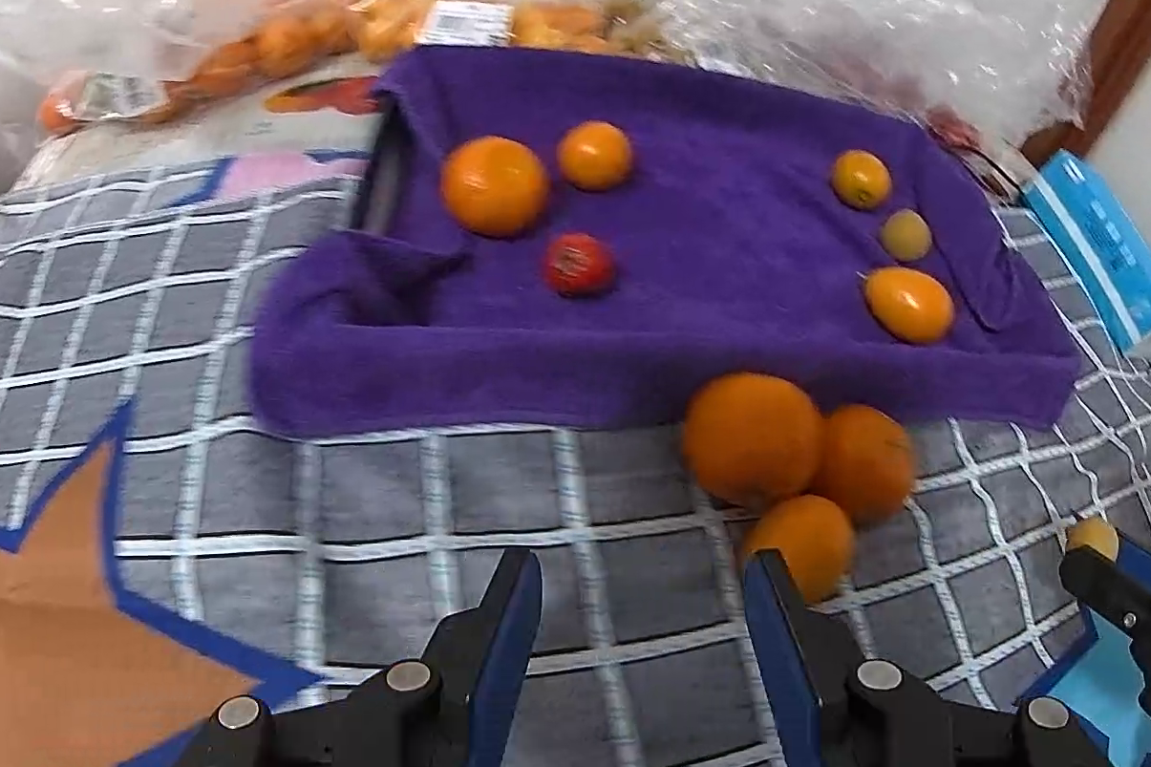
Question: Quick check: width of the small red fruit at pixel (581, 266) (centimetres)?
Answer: about 2.5 centimetres

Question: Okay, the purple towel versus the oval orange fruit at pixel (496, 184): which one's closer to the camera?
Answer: the purple towel

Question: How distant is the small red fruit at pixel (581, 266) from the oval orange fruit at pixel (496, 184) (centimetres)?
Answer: about 4.7 centimetres

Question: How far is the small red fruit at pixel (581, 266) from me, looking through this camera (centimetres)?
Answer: about 20.3 centimetres

